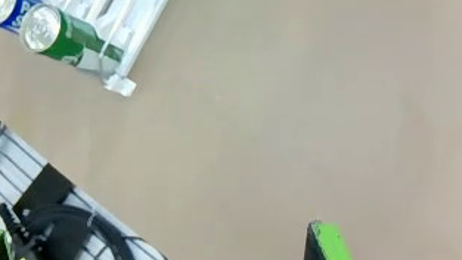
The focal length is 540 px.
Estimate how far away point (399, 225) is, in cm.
48.0
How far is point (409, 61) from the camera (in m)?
0.507
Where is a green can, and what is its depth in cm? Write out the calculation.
Position in the image: (55, 34)
Edge pixels: (61, 61), (80, 21)
Size in pixels = √((80 − 61)² + (61 − 21)²) = 44 px
Real size ≈ 4.6 cm
Distance from the camera = focal length × real size ÷ size in pixels = 540 × 4.6 ÷ 44 = 56.5 cm
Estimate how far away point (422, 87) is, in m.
0.496
